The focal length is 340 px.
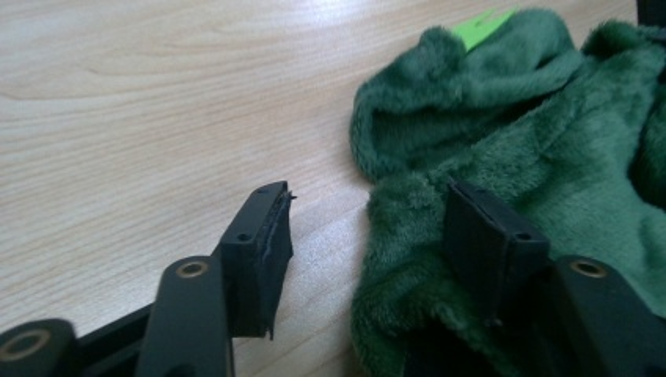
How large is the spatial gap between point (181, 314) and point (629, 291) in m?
0.077

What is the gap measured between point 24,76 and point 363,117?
13.4 centimetres

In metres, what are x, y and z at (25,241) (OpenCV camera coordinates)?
(-0.100, 0.017, 0.110)

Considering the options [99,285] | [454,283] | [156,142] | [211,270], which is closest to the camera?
[211,270]

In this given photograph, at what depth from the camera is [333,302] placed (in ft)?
0.371

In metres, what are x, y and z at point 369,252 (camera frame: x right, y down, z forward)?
(0.011, 0.019, 0.102)

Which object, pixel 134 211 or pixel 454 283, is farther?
pixel 134 211

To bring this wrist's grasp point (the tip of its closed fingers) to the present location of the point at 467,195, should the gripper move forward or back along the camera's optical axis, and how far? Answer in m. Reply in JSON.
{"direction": "back", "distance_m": 0.027}

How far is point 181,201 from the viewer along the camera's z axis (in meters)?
0.121

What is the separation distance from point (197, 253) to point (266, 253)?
0.052m

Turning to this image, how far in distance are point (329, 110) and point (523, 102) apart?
72 mm

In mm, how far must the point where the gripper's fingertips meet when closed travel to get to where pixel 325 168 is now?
27

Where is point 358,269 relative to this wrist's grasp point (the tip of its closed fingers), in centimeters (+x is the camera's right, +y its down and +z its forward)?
(-0.1, 2.0, 0.2)

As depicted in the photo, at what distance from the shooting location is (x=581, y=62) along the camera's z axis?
0.112 meters

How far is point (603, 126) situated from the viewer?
0.102m

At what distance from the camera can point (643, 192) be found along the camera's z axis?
0.093 m

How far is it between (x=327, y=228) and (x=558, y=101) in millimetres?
83

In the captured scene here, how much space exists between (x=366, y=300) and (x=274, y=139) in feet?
0.244

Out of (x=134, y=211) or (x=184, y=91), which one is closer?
(x=134, y=211)

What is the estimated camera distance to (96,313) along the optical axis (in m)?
0.104

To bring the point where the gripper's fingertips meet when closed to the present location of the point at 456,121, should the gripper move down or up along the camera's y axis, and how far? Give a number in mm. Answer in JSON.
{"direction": "up", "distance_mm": 30}

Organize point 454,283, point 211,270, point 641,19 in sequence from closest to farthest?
1. point 211,270
2. point 454,283
3. point 641,19

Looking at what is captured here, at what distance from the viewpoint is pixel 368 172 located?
5.12 inches

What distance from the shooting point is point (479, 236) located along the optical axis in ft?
0.259

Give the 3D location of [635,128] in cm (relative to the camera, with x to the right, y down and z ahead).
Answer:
(10.1, -2.0, 11.3)

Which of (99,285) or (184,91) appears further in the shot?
(184,91)

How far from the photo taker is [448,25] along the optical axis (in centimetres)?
17.1
